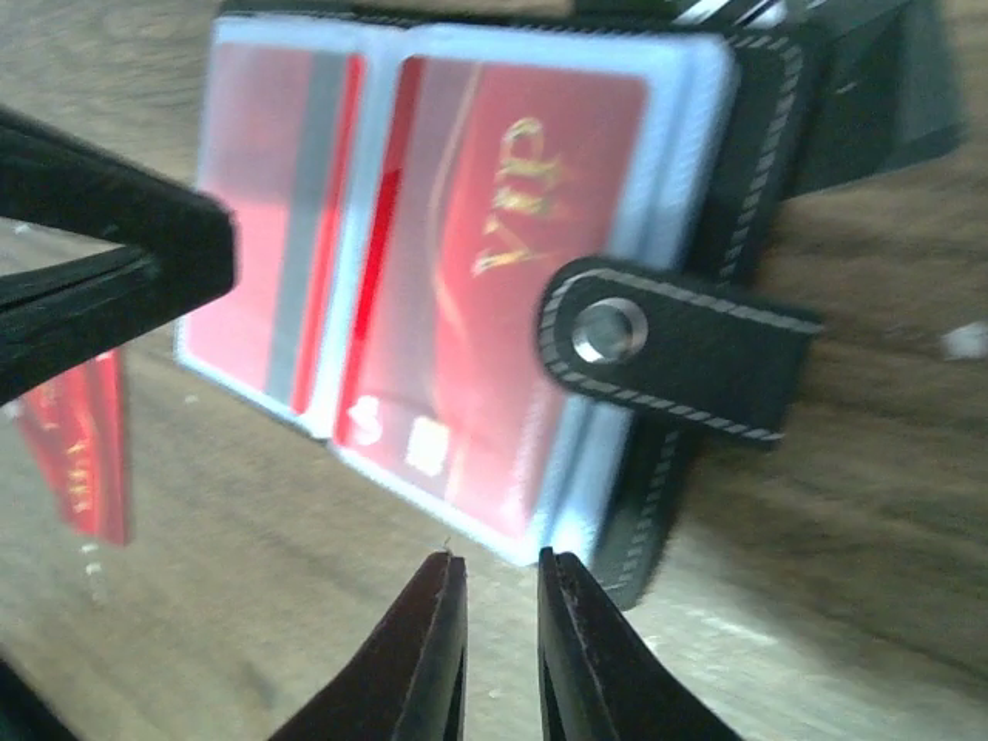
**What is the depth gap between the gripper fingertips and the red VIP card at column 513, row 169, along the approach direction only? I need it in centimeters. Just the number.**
4.3

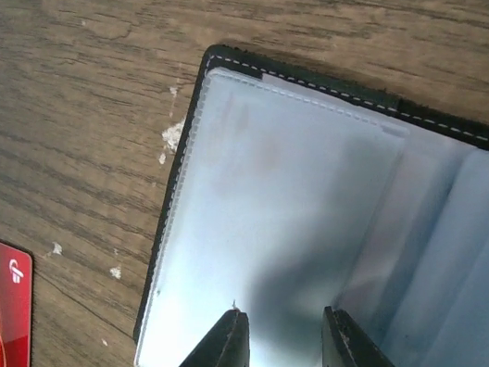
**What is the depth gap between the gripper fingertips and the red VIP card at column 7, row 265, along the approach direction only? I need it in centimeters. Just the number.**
5.9

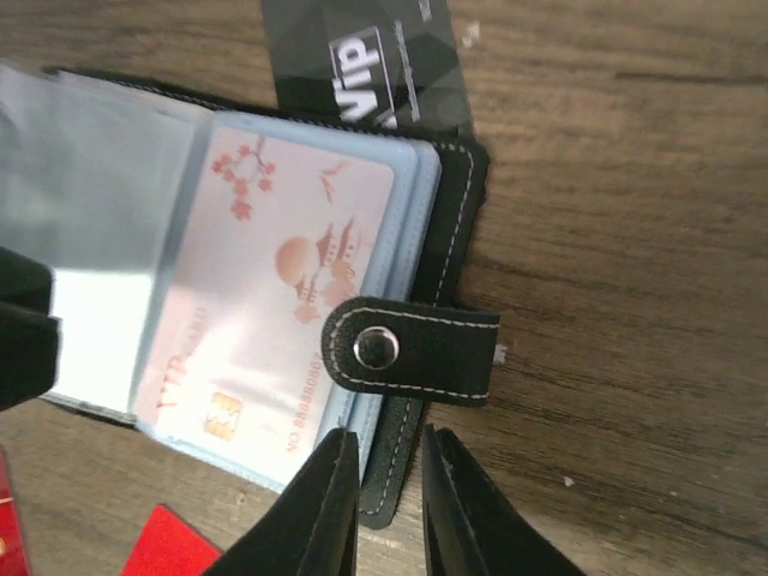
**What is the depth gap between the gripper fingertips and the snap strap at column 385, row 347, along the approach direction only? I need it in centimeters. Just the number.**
1.5

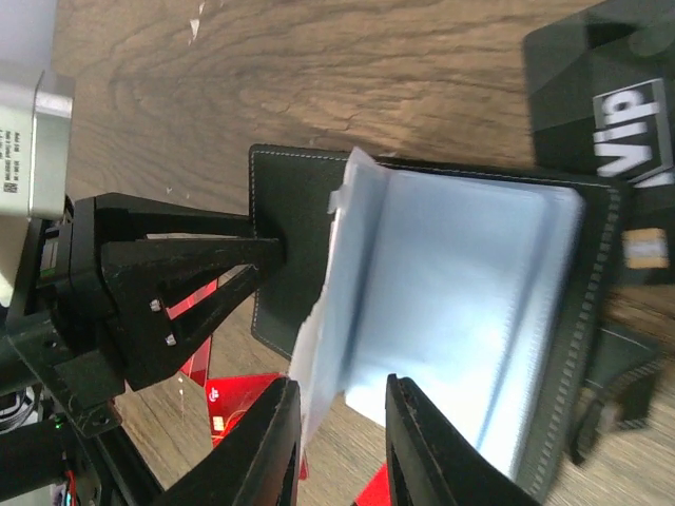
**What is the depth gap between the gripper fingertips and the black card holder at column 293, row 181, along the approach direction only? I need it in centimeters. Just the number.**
11.4

